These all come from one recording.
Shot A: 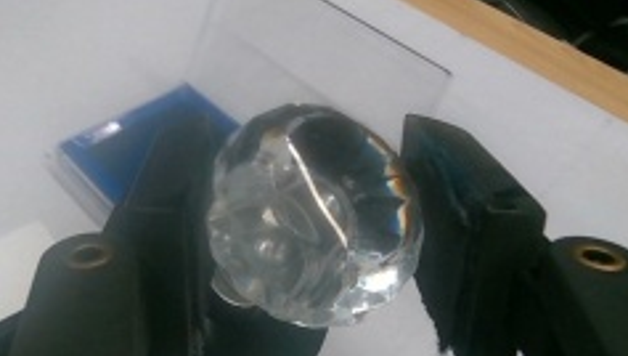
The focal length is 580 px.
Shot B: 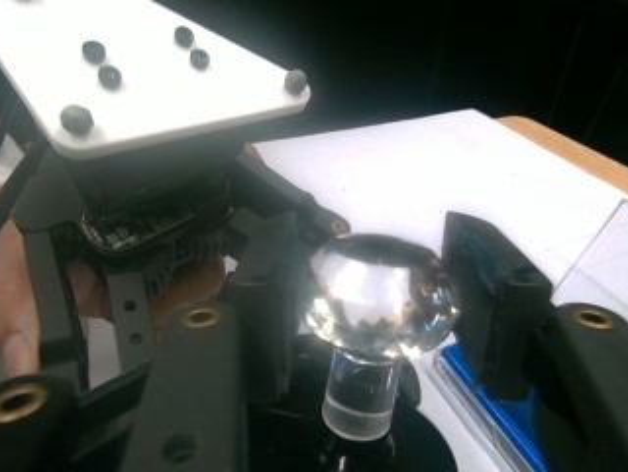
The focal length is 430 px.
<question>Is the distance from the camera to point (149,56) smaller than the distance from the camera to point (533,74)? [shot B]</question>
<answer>yep</answer>
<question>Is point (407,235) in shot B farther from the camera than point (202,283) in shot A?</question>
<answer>yep</answer>
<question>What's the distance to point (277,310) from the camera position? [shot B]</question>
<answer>roughly 3.0 inches</answer>
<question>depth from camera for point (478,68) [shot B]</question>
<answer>roughly 48.3 inches</answer>
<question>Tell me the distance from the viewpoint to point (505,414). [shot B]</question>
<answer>roughly 8.4 inches</answer>
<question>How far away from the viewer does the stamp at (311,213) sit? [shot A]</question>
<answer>roughly 3.4 inches</answer>
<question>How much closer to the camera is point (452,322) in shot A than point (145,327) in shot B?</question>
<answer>1.4 inches</answer>
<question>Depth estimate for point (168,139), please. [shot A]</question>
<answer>roughly 3.7 inches</answer>
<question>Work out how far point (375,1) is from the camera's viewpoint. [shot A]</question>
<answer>roughly 18.5 inches</answer>
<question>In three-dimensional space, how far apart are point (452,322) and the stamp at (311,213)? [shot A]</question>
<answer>roughly 1.0 inches</answer>
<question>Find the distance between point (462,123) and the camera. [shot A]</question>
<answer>roughly 14.8 inches</answer>
